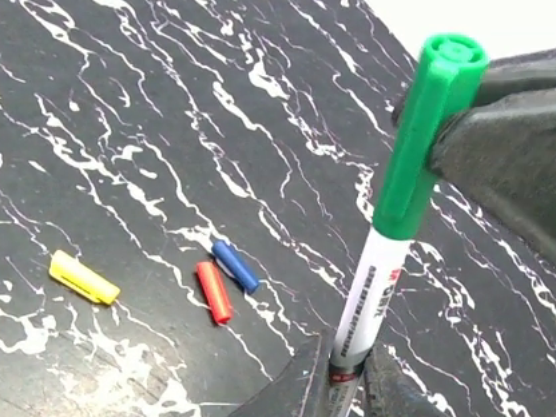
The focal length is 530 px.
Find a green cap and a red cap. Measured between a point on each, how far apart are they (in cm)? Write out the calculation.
Green cap: at (452, 63), depth: about 9.1 cm
Red cap: at (209, 275), depth: about 35.2 cm
Gap in the image plane: about 11.8 cm
Depth gap = 35.2 - 9.1 = 26.1 cm
Straight-line distance = sqrt(gap in the image plane^2 + depth gap^2) = sqrt(11.8^2 + 26.1^2) = 28.6 cm
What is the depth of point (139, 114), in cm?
39.1
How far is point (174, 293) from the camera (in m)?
0.345
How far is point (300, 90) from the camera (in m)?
0.500
